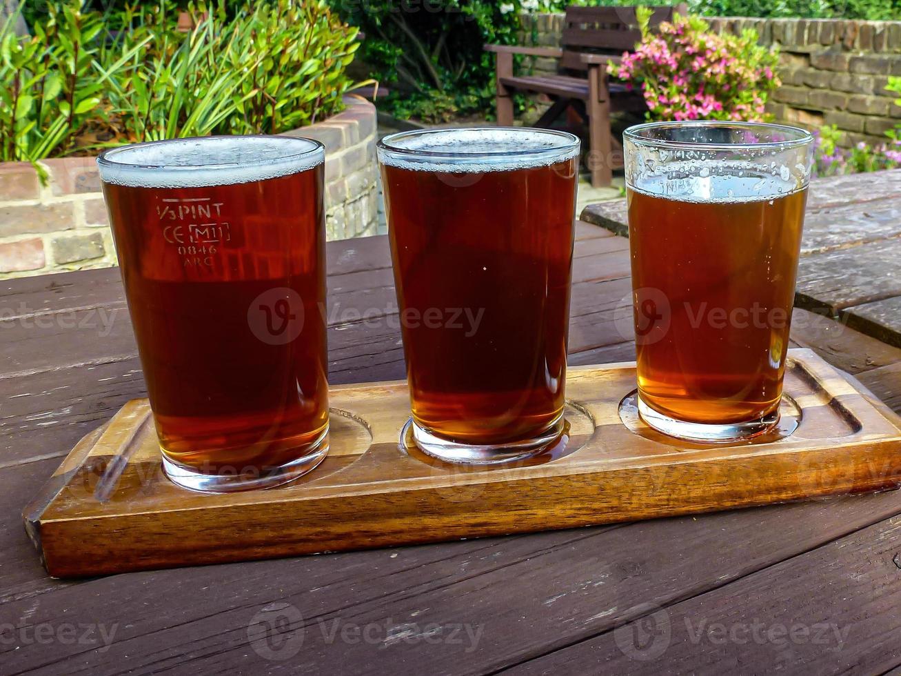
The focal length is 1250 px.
Q1. How far off is the glass of dark beer seen at (227, 301) from whoever took this picture? (in millimetres) Answer in a sentence.
A1. From the viewpoint of this photo, the glass of dark beer seen at (227, 301) is 337 millimetres away.

Q2. i wonder if the glass of dark beer seen at (227, 301) is wider than 30 millimetres
Reply YES or NO.
A2. YES

Q3. How long is the glass rim seen at (258, 162) please? (in millimetres) Answer in a sentence.
A3. The estimated length of the glass rim seen at (258, 162) is 63 millimetres.

